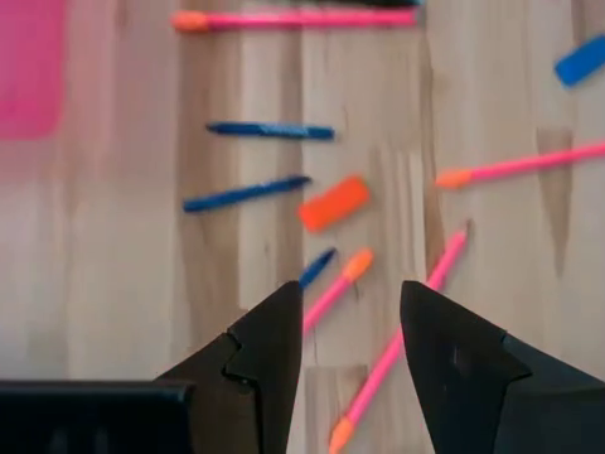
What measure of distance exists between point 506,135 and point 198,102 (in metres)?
0.231

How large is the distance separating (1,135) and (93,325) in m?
0.141

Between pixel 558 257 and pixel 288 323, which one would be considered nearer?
pixel 288 323

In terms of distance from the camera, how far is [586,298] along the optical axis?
0.298 m

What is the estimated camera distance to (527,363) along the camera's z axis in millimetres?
62

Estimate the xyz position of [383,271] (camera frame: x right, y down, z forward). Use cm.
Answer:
(5.8, 3.2, 28.9)

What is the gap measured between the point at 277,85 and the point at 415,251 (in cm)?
15.6

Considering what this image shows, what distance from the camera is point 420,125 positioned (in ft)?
0.990

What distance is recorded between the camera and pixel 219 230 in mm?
283

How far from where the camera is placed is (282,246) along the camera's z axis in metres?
0.285

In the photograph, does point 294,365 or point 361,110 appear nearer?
point 294,365

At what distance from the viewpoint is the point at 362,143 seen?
297 millimetres

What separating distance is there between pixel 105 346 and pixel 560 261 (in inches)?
12.98

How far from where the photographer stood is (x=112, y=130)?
285 mm

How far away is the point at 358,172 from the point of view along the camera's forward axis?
0.967 feet

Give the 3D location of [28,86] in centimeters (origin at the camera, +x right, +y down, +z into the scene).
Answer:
(-18.5, -9.5, 28.3)

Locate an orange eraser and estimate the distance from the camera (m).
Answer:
(334, 203), 0.289 m

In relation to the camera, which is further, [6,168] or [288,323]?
[6,168]
